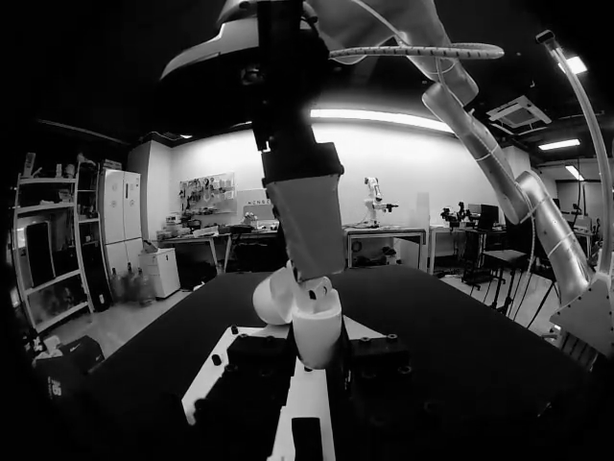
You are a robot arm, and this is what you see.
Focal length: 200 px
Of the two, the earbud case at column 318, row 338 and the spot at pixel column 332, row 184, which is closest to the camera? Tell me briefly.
The spot at pixel column 332, row 184 is nearer the lens.
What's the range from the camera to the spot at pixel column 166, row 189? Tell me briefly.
Maybe 9.5 ft.
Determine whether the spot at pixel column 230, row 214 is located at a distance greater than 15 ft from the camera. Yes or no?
no
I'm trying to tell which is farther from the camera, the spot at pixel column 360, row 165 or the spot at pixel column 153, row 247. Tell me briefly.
The spot at pixel column 360, row 165 is further.
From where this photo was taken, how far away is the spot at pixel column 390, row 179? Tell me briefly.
Somewhere near 9.9 ft.
